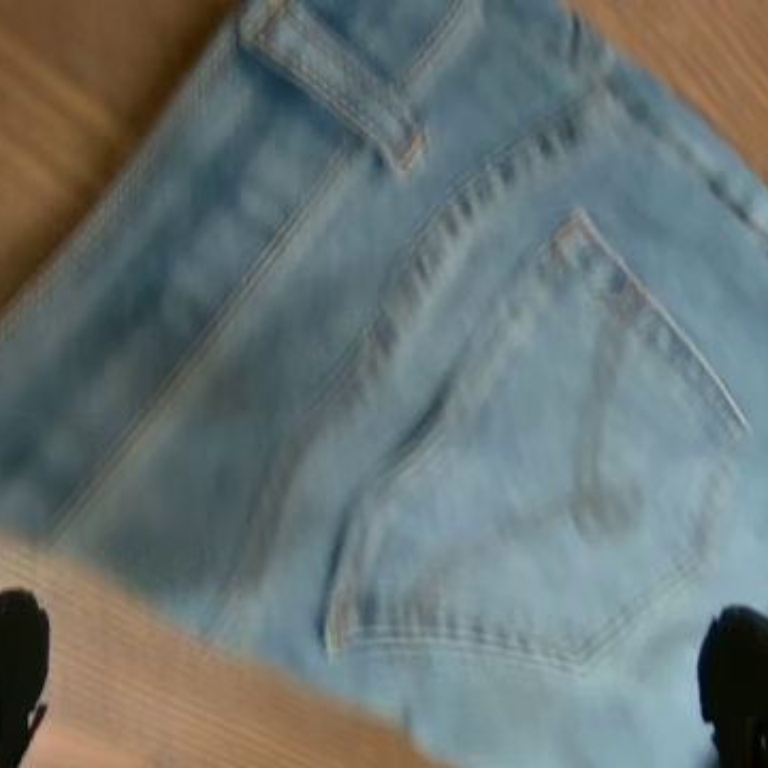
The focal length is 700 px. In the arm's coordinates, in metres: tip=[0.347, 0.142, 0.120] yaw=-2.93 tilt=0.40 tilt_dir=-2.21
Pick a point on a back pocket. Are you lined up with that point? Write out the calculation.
Back pocket: at (536, 519)
Going straight down, the gripper lands at: (254, 424)
Gap right in the image ≈ 0.102 m
Gap up in the image ≈ -0.043 m
Image right, in the arm's axes = (cos(yaw), sin(yaw)) = (cos(-2.93), sin(-2.93)) = (-0.978, -0.210)
Image up, in the arm's axes = (-sin(yaw), cos(yaw)) = (0.210, -0.978)
Move = gap right × image right + gap up × image up = 0.102 × (-0.978, -0.210) + (-0.043) × (0.210, -0.978) = (-0.109, 0.021) m
New position = tip + move = (0.347, 0.142) + (-0.109, 0.021) = (0.238, 0.163) m
Distance to move = √((-0.109)² + 0.021²) = 0.111 m
Lined up (within 0.02 m)? 0.111 ≥ 0.02, so no
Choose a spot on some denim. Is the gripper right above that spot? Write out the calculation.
Denim: at (442, 387)
Going straight down, the gripper lands at: (254, 424)
Gap right in the image ≈ 0.061 m
Gap up in the image ≈ 0.008 m
Image right, in the arm's axes = (cos(yaw), sin(yaw)) = (cos(-2.93), sin(-2.93)) = (-0.978, -0.210)
Image up, in the arm's axes = (-sin(yaw), cos(yaw)) = (0.210, -0.978)
Move = gap right × image right + gap up × image up = 0.061 × (-0.978, -0.210) + 0.008 × (0.210, -0.978) = (-0.058, -0.021) m
New position = tip + move = (0.347, 0.142) + (-0.058, -0.021) = (0.289, 0.121) m
Distance to move = √((-0.058)² + (-0.021)²) = 0.062 m
Lined up (within 0.02 m)? 0.062 ≥ 0.02, so no
